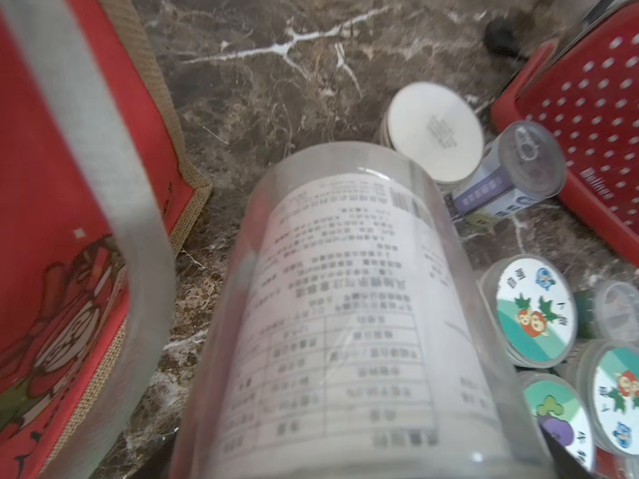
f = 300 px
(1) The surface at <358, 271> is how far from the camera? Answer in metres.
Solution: Roughly 0.065 m from the viewpoint.
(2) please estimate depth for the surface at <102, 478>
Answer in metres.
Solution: 0.230 m, roughly.
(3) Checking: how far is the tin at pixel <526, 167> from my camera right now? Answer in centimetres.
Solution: Around 26.3 cm.
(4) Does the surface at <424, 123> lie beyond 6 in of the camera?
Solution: yes
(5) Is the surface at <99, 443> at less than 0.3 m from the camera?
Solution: yes
